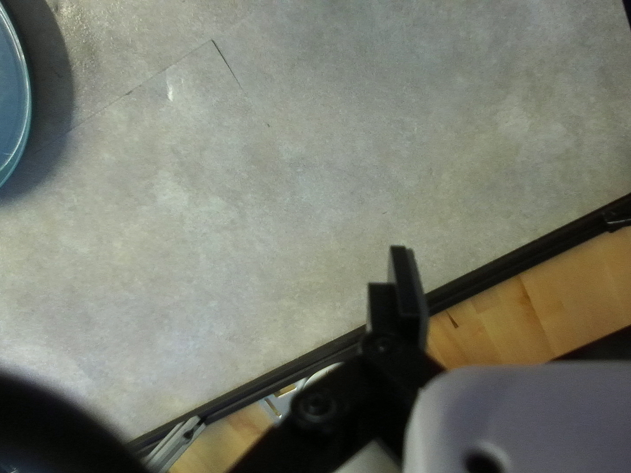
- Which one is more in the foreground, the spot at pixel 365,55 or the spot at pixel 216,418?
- the spot at pixel 365,55
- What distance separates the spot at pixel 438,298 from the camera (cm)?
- 45.8 centimeters
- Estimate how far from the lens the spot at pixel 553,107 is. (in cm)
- 39.4 centimeters
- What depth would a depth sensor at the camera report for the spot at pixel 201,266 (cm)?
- 45.2 centimeters
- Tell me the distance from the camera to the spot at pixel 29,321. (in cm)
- 47.5 centimeters
